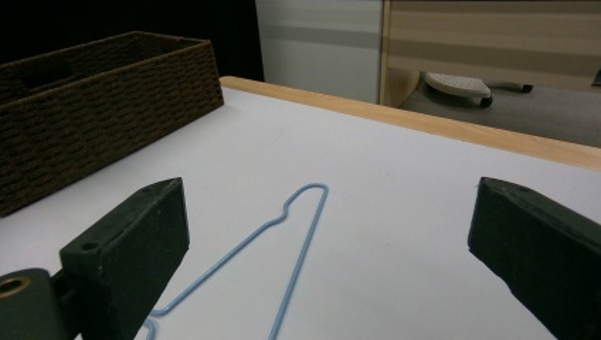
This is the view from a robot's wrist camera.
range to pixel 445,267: 26.7 cm
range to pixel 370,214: 32.6 cm
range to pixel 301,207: 34.5 cm
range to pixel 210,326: 24.4 cm
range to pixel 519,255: 7.5 cm
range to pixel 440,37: 129.1 cm
